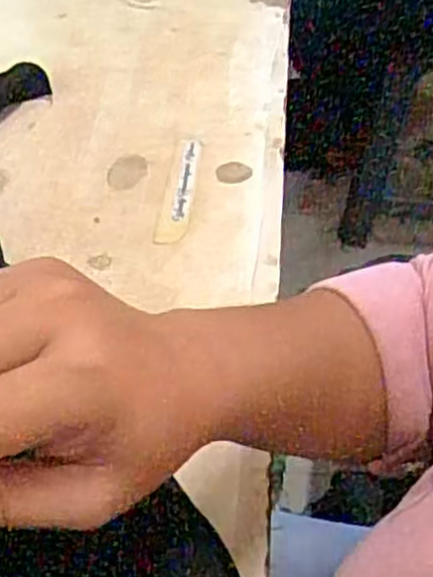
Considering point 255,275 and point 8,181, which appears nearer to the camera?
point 255,275

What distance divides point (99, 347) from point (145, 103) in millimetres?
441

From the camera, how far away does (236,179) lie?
1.843 feet

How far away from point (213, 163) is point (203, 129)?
0.135ft

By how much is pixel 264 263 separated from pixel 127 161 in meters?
0.148

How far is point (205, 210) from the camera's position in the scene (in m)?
0.543

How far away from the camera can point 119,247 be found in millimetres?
522

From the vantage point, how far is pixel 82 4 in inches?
28.47

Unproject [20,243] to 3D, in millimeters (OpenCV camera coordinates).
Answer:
(-139, -32, 524)

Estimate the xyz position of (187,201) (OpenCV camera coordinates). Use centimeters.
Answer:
(-2.2, -6.3, 54.6)

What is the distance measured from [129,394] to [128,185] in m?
0.367

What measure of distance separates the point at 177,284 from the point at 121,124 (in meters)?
0.178

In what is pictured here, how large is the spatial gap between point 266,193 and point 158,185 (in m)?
0.081

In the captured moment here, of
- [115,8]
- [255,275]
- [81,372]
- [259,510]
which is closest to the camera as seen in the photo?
[81,372]

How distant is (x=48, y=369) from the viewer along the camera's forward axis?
0.205 meters

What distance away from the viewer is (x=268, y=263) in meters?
0.508

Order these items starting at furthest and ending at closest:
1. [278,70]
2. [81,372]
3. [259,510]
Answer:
[278,70] > [259,510] > [81,372]

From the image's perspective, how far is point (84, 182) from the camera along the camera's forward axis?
56.9 centimetres

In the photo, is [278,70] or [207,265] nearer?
[207,265]

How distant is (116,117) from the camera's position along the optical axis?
0.615m

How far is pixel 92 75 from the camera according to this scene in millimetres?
652

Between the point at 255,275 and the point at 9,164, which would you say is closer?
the point at 255,275

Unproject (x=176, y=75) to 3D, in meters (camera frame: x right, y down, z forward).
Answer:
(-0.035, -0.183, 0.648)
